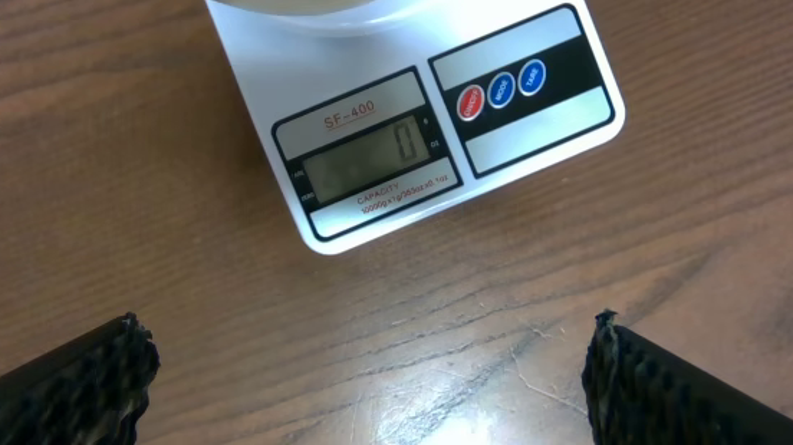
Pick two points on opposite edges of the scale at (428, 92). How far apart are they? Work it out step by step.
Physical span: about 15.0 cm
Opposite edges: (257, 133), (584, 2)
Span in pixels = sqrt((584 - 257)^2 + (133 - 2)^2) = 352 px
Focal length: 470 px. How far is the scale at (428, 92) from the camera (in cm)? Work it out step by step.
Depth = focal length * physical span / span in pixels = 470 * 15.0 / 352 = 20.0 cm
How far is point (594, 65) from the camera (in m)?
0.199
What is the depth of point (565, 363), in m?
0.207
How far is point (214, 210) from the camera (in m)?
0.218
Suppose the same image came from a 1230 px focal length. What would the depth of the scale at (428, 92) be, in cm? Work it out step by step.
Depth = focal length * physical span / span in pixels = 1230 * 15.0 / 352 = 52.4 cm
